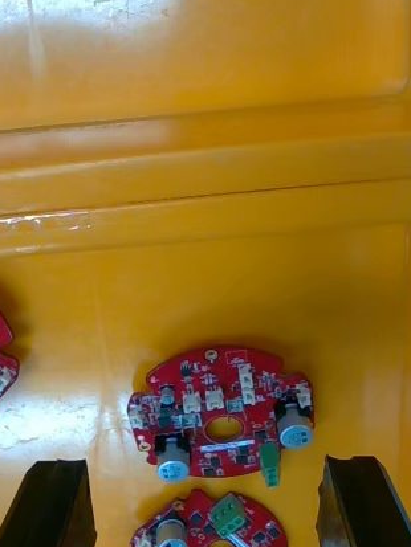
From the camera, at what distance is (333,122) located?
0.18 m

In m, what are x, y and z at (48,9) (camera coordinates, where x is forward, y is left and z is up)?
(0.201, 0.063, 0.106)

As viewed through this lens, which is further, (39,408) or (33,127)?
(39,408)

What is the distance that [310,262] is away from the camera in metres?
0.24

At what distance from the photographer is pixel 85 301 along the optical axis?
250mm

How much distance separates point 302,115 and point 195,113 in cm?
4.7

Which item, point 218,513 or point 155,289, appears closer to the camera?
point 155,289

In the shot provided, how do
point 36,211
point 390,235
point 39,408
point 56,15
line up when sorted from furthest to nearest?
1. point 39,408
2. point 390,235
3. point 56,15
4. point 36,211

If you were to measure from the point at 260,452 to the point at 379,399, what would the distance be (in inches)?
2.67

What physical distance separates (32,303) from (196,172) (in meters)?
0.13

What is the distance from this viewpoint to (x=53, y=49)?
0.21 meters

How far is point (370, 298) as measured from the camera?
251 mm

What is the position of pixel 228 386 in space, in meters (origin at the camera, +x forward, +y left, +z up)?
(0.256, -0.011, -0.054)

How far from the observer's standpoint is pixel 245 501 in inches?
11.75

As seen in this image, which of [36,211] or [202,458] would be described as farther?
[202,458]

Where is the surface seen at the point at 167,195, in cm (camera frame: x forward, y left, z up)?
(16.6, 1.2, 2.5)

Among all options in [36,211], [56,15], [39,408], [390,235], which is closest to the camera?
[36,211]

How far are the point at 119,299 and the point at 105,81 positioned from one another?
10.0cm

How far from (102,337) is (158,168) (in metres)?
0.12

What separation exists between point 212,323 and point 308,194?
0.11 meters

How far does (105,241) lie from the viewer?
0.17 metres

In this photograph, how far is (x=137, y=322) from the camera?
25.5cm

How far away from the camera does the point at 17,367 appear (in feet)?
0.83
